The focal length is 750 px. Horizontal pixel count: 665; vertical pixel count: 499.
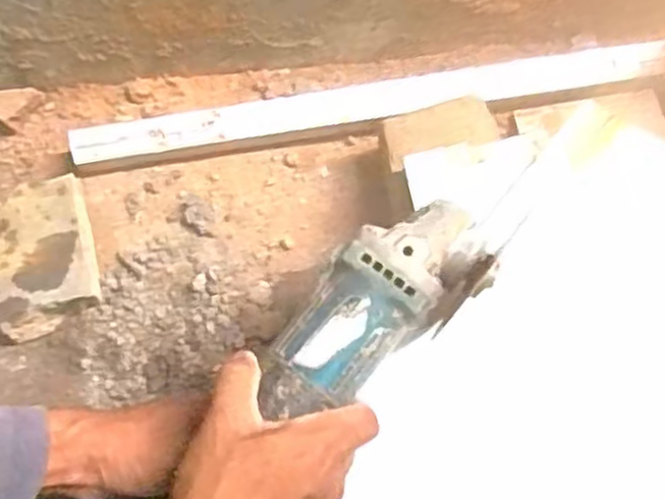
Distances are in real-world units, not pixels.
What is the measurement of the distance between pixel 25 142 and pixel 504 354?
0.459 metres

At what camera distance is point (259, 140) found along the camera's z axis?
676mm

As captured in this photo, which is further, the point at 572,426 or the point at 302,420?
the point at 572,426

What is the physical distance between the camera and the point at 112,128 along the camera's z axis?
64.2 cm

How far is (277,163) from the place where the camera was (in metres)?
0.674

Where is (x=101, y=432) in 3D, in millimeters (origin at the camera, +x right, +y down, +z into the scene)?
(-144, 114, 467)

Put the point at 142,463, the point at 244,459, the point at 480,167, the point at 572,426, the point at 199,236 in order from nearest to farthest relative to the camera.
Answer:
the point at 244,459, the point at 142,463, the point at 572,426, the point at 480,167, the point at 199,236

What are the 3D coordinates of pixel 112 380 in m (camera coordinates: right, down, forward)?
(-0.173, 0.103, 0.591)

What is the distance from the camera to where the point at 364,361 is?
445 mm

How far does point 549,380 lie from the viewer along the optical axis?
1.718 ft

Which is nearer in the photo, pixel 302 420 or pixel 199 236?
pixel 302 420

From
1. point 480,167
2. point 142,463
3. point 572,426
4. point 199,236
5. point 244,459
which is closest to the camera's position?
point 244,459

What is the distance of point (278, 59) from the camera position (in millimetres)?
690

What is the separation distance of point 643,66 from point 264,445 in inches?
19.87

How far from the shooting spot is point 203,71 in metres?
0.695

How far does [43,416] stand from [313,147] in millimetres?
335

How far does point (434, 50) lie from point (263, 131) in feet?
0.607

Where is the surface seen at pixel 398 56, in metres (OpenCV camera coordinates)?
(0.062, -0.181, 0.704)

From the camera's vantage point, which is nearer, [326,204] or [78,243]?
[78,243]

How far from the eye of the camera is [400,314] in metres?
0.450

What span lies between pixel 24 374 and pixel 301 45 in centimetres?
36.4

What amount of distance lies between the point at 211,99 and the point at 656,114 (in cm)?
40.6

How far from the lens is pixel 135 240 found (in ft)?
2.090
